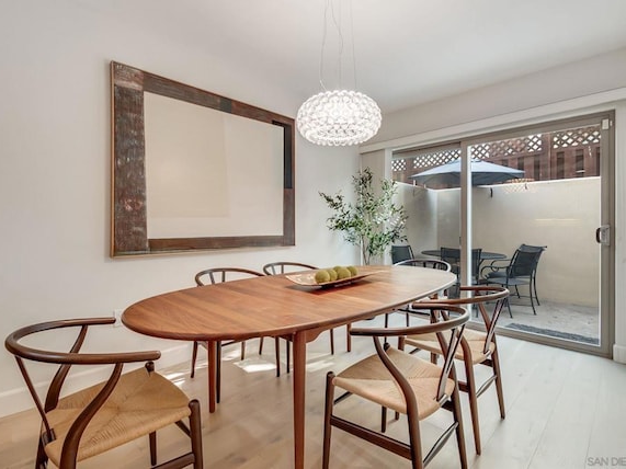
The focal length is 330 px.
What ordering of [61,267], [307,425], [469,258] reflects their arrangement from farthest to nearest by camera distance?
1. [469,258]
2. [61,267]
3. [307,425]

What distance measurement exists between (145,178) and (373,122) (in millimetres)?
1680

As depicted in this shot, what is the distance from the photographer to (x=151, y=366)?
138 cm

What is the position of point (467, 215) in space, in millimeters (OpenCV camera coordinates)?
(1663, -206, 3474)

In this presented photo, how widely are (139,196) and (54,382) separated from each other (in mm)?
1467

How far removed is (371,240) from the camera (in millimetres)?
3775

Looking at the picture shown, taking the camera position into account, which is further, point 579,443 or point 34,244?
point 34,244

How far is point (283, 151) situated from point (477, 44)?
190 centimetres

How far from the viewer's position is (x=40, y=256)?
6.61 feet

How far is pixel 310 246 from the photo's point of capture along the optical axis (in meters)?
3.70

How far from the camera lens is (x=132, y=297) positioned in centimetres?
241

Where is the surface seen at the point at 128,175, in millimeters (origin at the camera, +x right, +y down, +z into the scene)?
(-1296, -414, 2329)

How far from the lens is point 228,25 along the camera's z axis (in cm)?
239

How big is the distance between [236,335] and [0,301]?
5.66ft

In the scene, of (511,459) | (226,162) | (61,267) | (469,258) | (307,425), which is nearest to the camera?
(511,459)

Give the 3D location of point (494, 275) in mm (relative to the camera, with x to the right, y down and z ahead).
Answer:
(1904, 429, 3373)

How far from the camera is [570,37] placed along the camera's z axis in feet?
7.99

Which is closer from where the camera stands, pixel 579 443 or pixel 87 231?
pixel 579 443

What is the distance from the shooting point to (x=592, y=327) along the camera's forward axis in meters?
2.80

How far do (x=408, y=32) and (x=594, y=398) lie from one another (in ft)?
9.07

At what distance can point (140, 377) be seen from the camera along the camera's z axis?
1.39 m

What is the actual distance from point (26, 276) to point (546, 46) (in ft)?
13.1

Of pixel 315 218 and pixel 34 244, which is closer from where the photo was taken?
pixel 34 244
